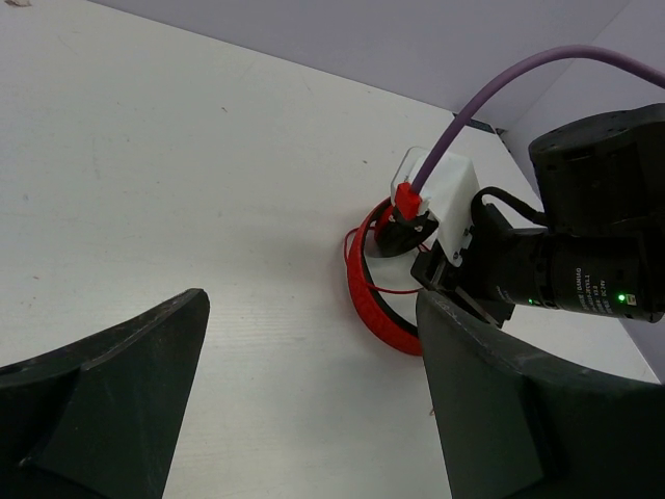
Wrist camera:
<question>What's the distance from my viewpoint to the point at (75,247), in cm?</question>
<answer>34.0 centimetres.</answer>
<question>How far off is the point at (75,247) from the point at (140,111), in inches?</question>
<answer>7.9 inches.</answer>
